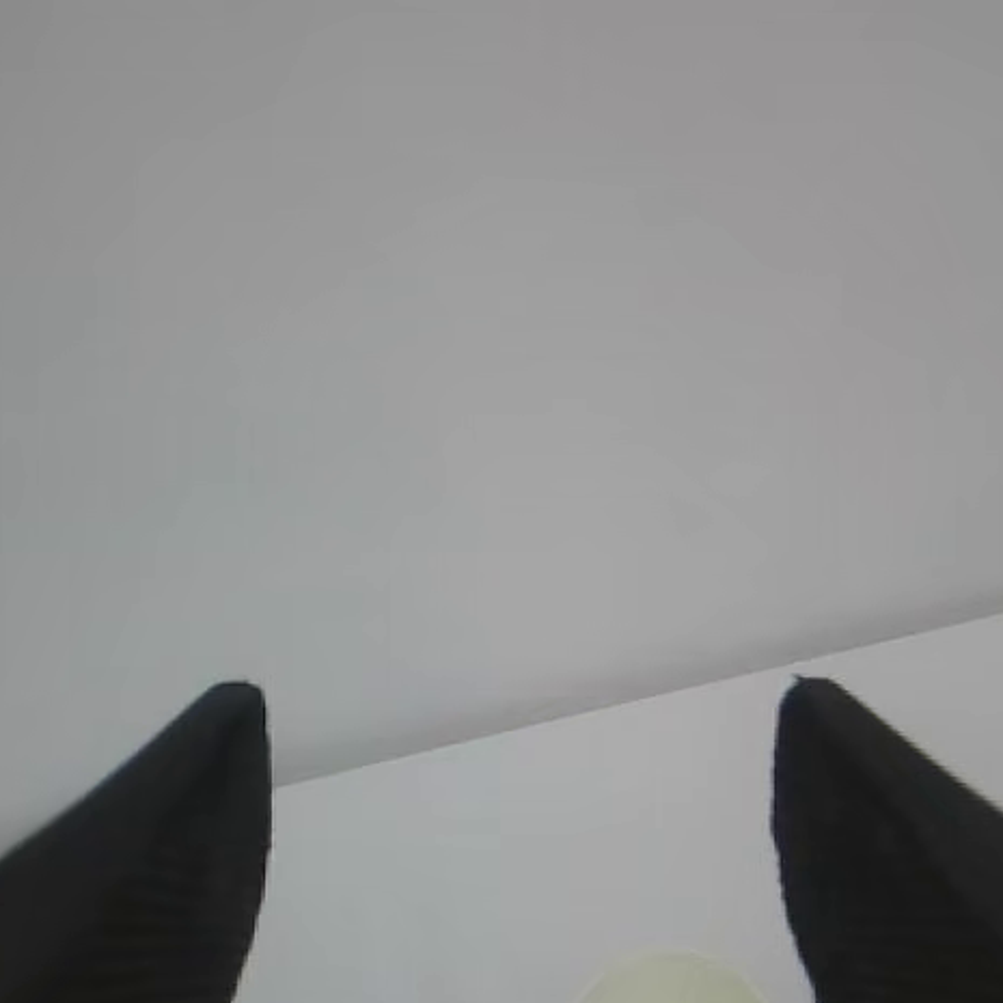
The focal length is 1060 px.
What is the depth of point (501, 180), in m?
0.470
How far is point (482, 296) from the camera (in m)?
0.493
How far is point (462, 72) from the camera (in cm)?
44.4
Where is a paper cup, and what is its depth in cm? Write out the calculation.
Position in the image: (676, 999)
Edge pixels: (589, 994), (756, 994)
Apparent size = 756 - 589 = 167 px
True size ≈ 5.5 cm
Depth = focal length × true size / apparent size = 1060 × 5.5 / 167 = 34.9 cm
